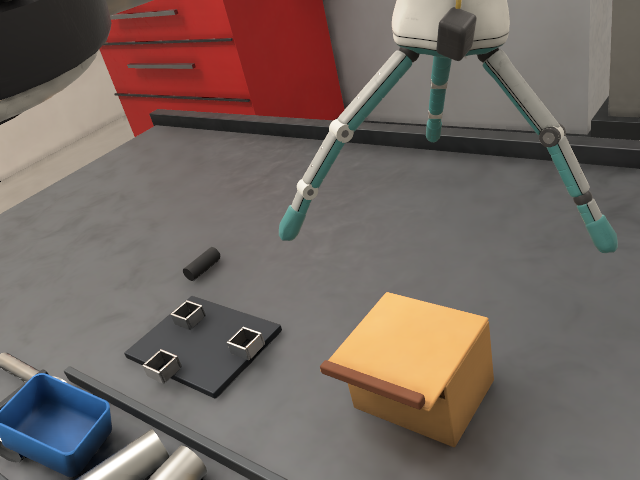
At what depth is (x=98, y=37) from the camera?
5.97 inches

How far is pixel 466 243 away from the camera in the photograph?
805mm

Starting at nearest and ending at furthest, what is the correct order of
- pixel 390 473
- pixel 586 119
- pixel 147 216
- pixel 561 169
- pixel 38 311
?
1. pixel 561 169
2. pixel 390 473
3. pixel 38 311
4. pixel 147 216
5. pixel 586 119

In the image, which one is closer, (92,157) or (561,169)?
(561,169)

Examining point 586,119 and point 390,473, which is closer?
point 390,473

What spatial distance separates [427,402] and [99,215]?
824 mm

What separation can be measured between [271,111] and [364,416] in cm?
215.7

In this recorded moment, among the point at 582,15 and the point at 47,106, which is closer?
the point at 582,15

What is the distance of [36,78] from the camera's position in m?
0.134

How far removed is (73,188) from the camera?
126.6 cm

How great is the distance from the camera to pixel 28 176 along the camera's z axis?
3.655m

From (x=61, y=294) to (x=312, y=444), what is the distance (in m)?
0.520

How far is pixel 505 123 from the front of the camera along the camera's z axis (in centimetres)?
261.1

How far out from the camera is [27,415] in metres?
0.647

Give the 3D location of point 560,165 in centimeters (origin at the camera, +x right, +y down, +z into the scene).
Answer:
(17.1, -5.3, 43.3)

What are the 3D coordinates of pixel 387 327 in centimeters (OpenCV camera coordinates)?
(6.4, 8.3, 57.6)

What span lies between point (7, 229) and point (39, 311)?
35.2cm

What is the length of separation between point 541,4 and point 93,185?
1803 millimetres

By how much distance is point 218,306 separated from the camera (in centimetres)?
78.8

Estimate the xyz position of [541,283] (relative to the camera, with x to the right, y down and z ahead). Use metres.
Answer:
(0.257, 0.050, 0.707)

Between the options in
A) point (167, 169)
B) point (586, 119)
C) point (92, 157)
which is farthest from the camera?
point (92, 157)

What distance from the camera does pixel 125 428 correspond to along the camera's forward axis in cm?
65.4

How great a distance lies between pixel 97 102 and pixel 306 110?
6.464ft
